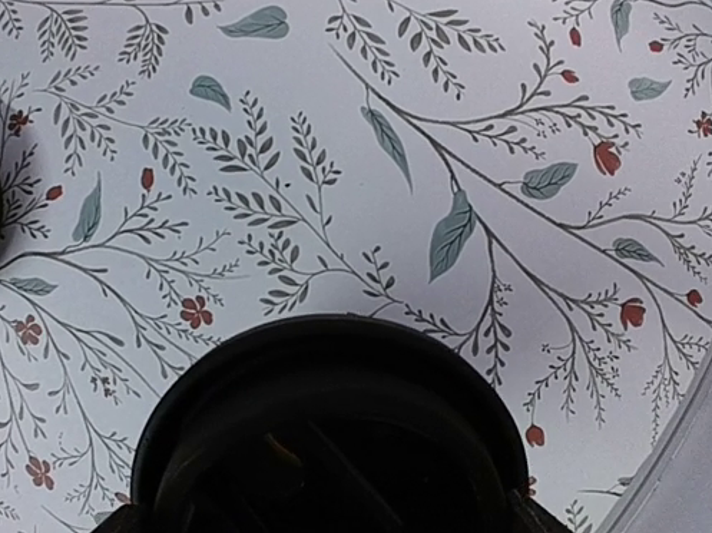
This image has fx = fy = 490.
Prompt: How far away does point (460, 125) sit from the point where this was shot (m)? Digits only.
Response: 0.206

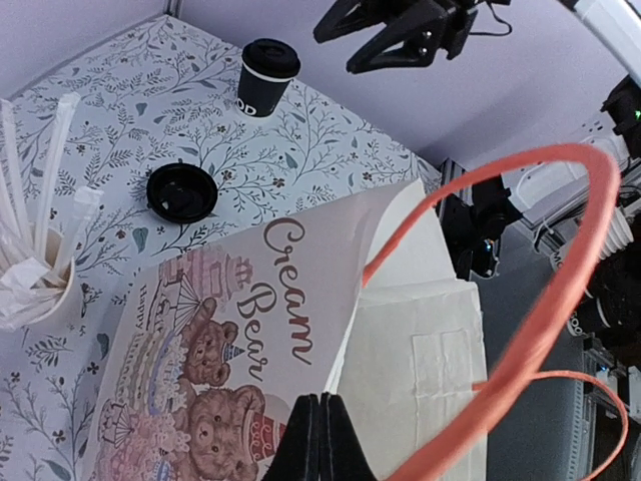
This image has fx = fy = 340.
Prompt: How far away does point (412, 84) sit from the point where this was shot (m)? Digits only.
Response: 0.618

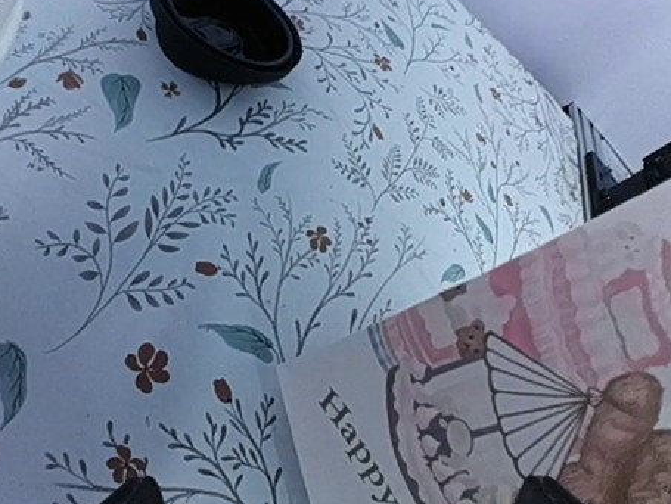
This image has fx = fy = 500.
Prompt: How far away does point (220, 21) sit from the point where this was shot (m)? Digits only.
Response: 0.259

